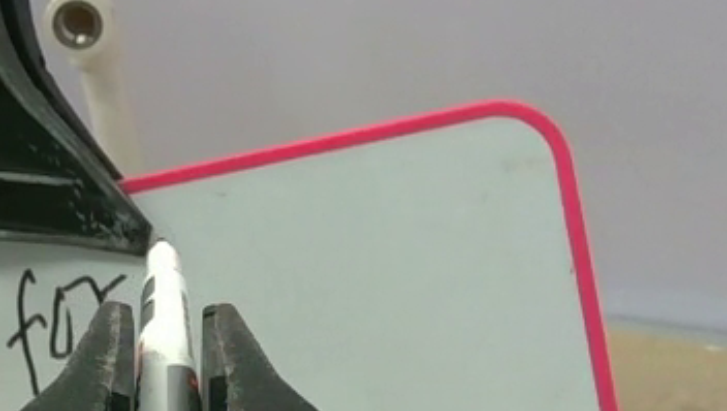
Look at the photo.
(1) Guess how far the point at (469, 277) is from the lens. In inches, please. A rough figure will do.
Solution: 13 in.
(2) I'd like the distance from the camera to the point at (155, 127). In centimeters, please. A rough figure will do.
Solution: 84 cm.
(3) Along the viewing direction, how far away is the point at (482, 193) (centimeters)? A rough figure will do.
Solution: 34 cm.
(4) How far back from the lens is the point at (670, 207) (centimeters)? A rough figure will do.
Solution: 66 cm.
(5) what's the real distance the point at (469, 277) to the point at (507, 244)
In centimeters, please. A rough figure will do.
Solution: 2 cm.
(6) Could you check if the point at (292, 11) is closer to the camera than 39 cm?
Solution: No.
